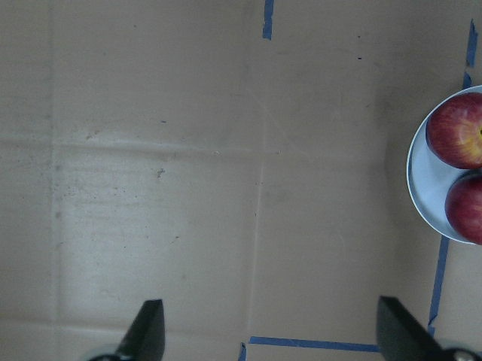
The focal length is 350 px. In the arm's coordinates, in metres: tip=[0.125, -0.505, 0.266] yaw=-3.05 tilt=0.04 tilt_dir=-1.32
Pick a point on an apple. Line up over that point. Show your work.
Apple: at (454, 125)
Spot straight below the gripper: (256, 215)
Offset right in the picture ≈ 0.197 m
Offset up in the picture ≈ 0.097 m
Picture right, in the arm's axes = (cos(yaw), sin(yaw)) = (cos(-3.05), sin(-3.05)) = (-0.996, -0.091)
Picture up, in the arm's axes = (-sin(yaw), cos(yaw)) = (0.091, -0.996)
Move = offset right × picture right + offset up × picture up = 0.197 × (-0.996, -0.091) + 0.097 × (0.091, -0.996) = (-0.187, -0.115) m
Target = tip + move = (0.125, -0.505) + (-0.187, -0.115) = (-0.062, -0.620) m
Distance to move = √((-0.187)² + (-0.115)²) = 0.220 m
Lined up before moving (within 0.02 m)? 0.220 ≥ 0.02, so no
